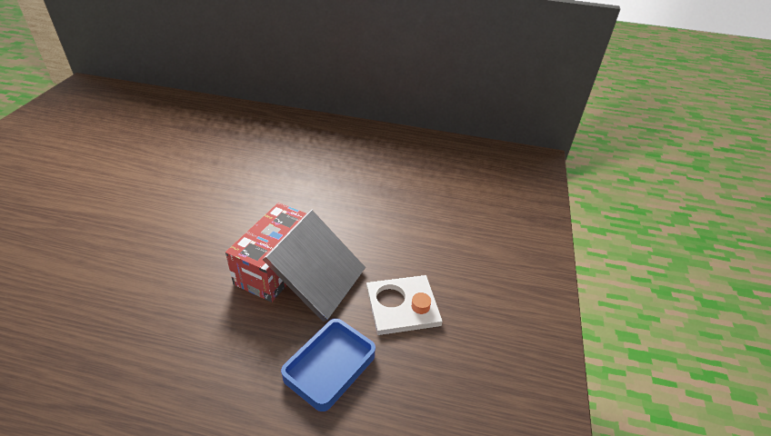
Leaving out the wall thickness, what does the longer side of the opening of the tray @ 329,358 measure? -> 10 centimeters
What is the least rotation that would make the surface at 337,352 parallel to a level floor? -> 0°
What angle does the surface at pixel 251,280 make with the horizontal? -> 90°
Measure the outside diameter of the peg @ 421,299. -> 3 centimeters
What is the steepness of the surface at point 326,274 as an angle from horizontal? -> 40°
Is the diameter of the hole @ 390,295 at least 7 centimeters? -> no
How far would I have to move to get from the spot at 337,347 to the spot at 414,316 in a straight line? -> 12 centimeters
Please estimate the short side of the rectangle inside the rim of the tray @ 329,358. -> 7 centimeters
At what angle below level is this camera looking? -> 42°
